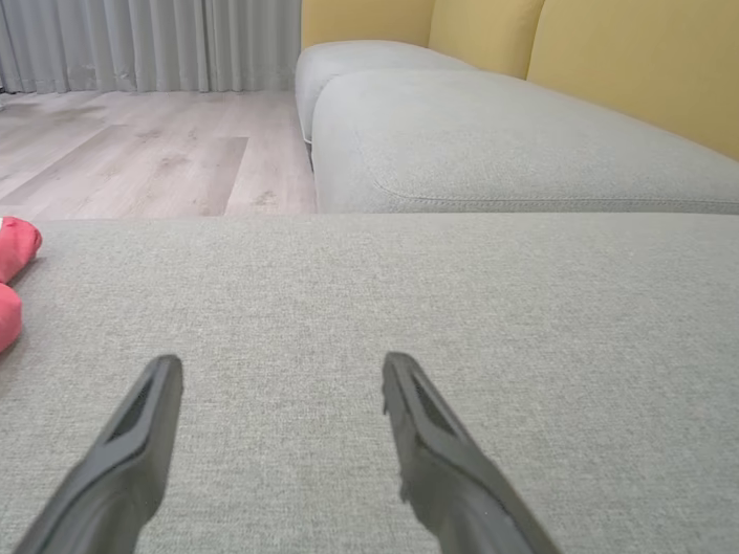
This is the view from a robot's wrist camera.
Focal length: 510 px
Compared to pixel x=213, y=479, how much farther from the lens is pixel x=625, y=242? about 8.6 inches
Compared to pixel x=427, y=468, how much farther from the lens is pixel x=635, y=353? about 7.2 inches
Compared to pixel x=280, y=392, how much farther from the lens is pixel x=492, y=347? about 1.6 inches
What distance is there between pixel x=427, y=468 and pixel x=625, y=242? about 14.2 inches
How far is pixel x=475, y=226 from where the picture was taken? about 16.6 inches
how far pixel x=475, y=226 from pixel x=492, y=347 about 7.0 inches
Measure the straight-line distance from pixel x=213, y=479 to pixel x=635, y=353. about 8.1 inches
